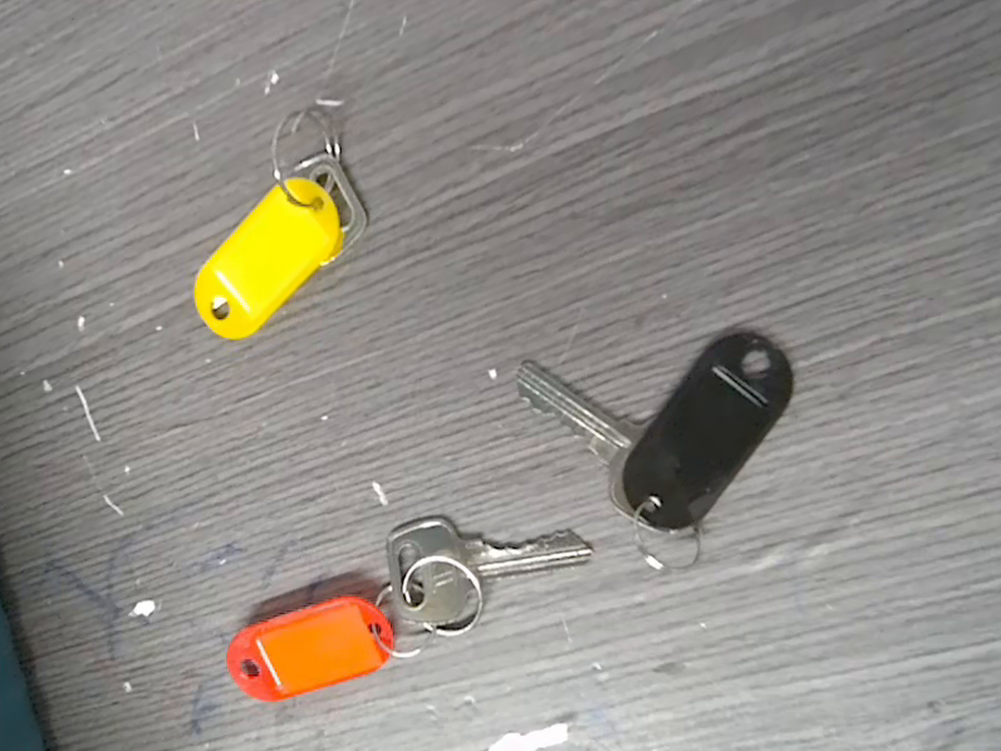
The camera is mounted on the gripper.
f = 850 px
Give me the width of the black-fob key at (x=705, y=431), please. I need it in m. A rough figure will do.
Best guess: 0.02 m.
Report the longest visible dimension of the black-fob key at (x=705, y=431). I need it in m. A rough figure will do.
around 0.05 m
Depth to the black-fob key at (x=705, y=431), please. I need it in m. A rough figure will do.
The black-fob key at (x=705, y=431) sits about 0.20 m away.
